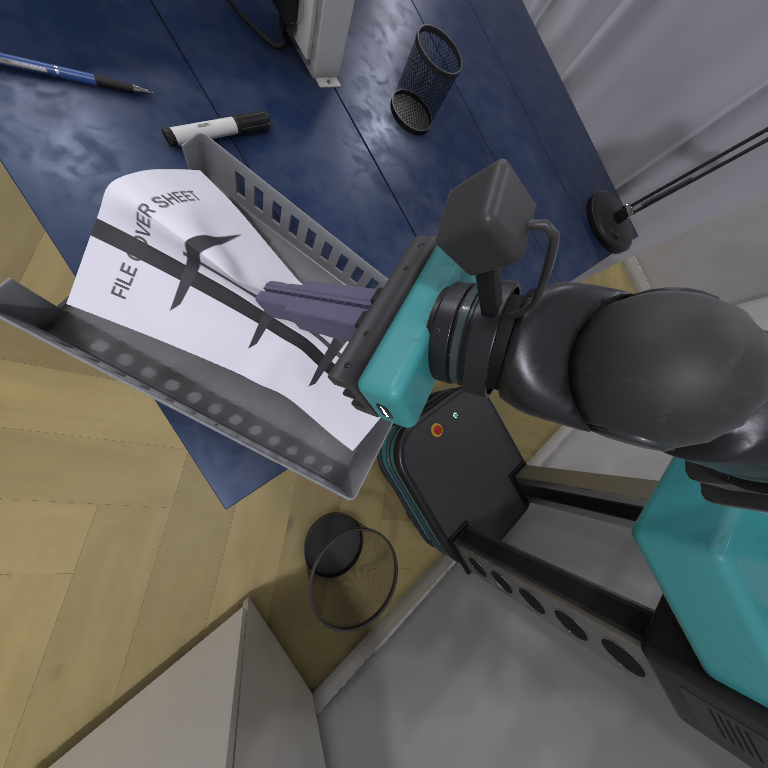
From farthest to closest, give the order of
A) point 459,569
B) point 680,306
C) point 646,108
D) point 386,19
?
point 459,569
point 646,108
point 386,19
point 680,306

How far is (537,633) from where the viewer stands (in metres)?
0.768

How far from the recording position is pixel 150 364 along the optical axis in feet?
0.974

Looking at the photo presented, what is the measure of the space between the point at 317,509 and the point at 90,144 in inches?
40.92

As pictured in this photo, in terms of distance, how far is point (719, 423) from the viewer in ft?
0.350

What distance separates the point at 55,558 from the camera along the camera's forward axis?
76.1 cm

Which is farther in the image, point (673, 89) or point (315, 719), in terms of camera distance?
point (315, 719)

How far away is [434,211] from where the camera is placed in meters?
0.499

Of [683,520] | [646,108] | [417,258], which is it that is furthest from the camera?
[646,108]

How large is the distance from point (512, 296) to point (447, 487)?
0.922 meters

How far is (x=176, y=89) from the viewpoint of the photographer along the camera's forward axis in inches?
14.05

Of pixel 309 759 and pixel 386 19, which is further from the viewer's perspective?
pixel 309 759

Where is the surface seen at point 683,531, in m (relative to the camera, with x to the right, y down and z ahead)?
(0.357, 0.176, 0.334)

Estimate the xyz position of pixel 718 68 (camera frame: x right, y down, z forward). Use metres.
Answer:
(0.732, -0.690, 0.612)

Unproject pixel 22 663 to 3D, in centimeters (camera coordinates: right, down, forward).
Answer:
(-91.7, 70.9, 70.9)

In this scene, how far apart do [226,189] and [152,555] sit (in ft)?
3.384

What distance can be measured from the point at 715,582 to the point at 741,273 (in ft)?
8.599

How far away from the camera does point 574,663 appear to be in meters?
0.672

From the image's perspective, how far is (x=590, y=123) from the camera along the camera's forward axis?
79.7 centimetres

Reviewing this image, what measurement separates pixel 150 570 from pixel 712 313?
124.0cm

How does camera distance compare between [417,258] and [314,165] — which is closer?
[417,258]

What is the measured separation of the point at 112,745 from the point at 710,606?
1.134 meters

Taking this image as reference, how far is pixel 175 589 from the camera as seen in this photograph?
0.848 metres
